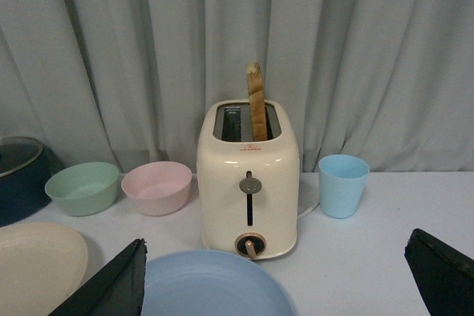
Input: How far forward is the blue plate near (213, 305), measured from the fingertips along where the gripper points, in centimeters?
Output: 16.5
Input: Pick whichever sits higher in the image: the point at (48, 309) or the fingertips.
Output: the fingertips
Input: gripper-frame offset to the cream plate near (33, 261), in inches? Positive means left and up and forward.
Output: 11.3, -10.1, 9.2
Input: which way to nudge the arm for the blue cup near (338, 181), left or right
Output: right
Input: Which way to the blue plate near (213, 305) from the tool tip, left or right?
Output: left
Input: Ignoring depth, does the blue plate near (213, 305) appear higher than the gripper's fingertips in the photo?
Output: no
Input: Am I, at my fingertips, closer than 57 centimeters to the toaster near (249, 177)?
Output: yes
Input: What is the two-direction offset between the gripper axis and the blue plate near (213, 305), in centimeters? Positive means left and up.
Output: 3.7, -25.3
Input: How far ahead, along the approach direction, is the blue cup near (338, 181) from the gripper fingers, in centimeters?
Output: 31.8
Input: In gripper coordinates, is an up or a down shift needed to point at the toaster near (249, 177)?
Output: down
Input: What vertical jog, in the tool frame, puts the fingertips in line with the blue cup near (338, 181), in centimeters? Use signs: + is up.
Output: -17.9
